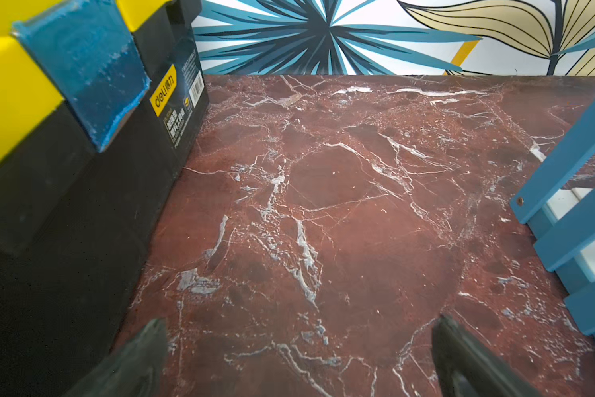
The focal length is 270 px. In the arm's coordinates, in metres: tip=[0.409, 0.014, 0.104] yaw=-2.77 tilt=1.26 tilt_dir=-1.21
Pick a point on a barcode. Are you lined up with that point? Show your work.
Barcode: pixel (197, 87)
Spot straight below the gripper: (296, 380)
Error right in the picture: about -0.111 m
Error up in the picture: about 0.243 m
Picture right, in the arm's axes = (cos(yaw), sin(yaw)) = (cos(-2.77), sin(-2.77)) = (-0.932, -0.363)
Picture up, in the arm's axes = (-sin(yaw), cos(yaw)) = (0.363, -0.932)
Move = error right * picture right + error up * picture up = -0.111 * (-0.932, -0.363) + 0.243 * (0.363, -0.932) = (0.192, -0.186) m
Target = tip + move = (0.409, 0.014) + (0.192, -0.186) = (0.601, -0.172) m
Length of the move = sqrt(0.192^2 + (-0.186)^2) = 0.267 m
Lined up (within 0.02 m)? 0.267 >= 0.02, so no
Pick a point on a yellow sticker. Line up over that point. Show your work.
Yellow sticker: pixel (162, 92)
Spot straight below the gripper: (296, 380)
Error right in the picture: about -0.113 m
Error up in the picture: about 0.171 m
Picture right, in the arm's axes = (cos(yaw), sin(yaw)) = (cos(-2.77), sin(-2.77)) = (-0.932, -0.363)
Picture up, in the arm's axes = (-sin(yaw), cos(yaw)) = (0.363, -0.932)
Move = error right * picture right + error up * picture up = -0.113 * (-0.932, -0.363) + 0.171 * (0.363, -0.932) = (0.167, -0.118) m
Target = tip + move = (0.409, 0.014) + (0.167, -0.118) = (0.576, -0.104) m
Length of the move = sqrt(0.167^2 + (-0.118)^2) = 0.204 m
Lined up before the move (within 0.02 m)? 0.204 >= 0.02, so no
